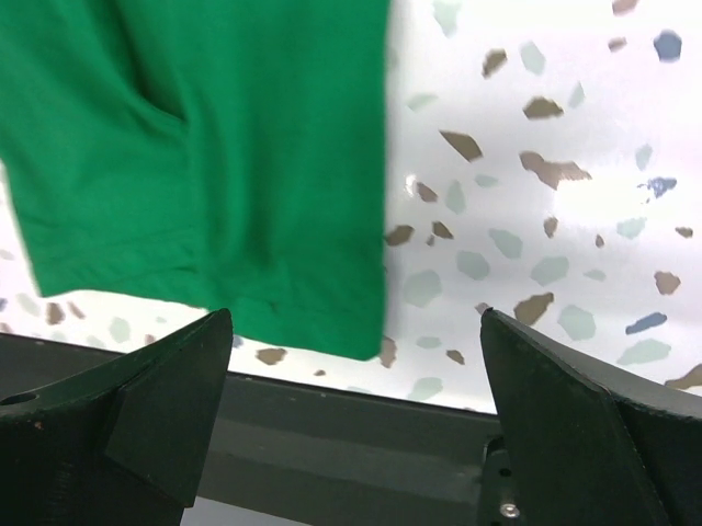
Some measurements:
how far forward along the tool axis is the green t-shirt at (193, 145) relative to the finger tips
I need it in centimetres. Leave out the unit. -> 8
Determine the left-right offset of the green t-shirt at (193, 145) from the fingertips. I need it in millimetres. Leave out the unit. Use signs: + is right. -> -71
